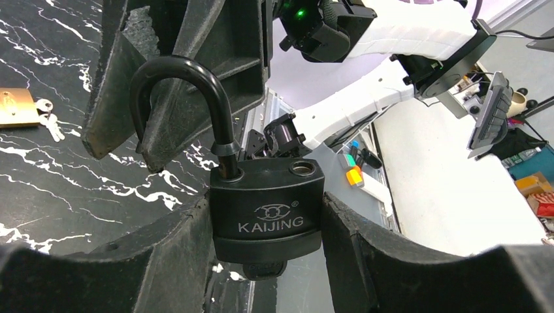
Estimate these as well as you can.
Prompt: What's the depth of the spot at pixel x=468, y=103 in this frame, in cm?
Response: 80 cm.

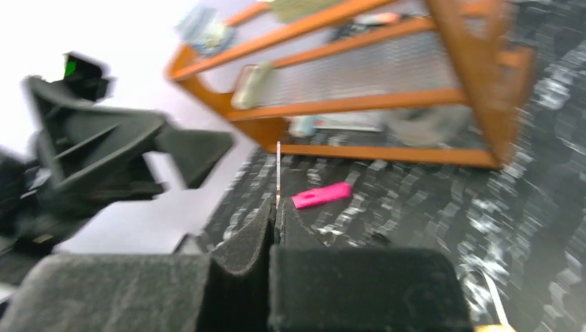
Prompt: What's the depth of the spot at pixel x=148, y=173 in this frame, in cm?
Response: 29 cm.

